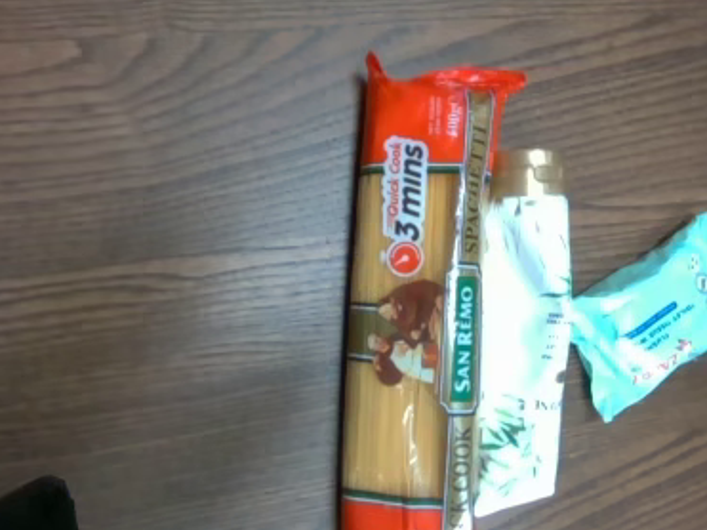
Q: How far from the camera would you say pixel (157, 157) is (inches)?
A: 13.8
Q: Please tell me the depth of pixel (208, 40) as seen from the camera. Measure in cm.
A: 35.8
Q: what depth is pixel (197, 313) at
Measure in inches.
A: 13.8
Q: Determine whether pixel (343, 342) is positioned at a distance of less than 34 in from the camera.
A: Yes.
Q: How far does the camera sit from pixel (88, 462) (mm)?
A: 336
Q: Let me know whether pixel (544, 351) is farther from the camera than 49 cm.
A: No.
